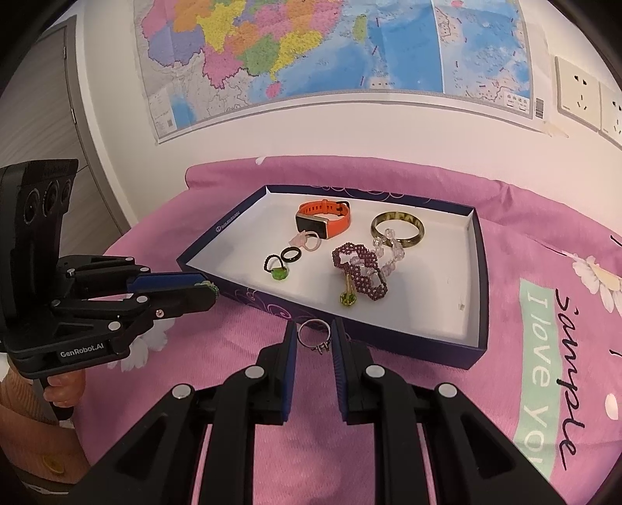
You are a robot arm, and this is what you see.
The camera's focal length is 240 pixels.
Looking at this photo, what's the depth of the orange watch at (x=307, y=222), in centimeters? 26.4 cm.
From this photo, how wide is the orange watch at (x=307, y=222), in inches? 2.5 in.
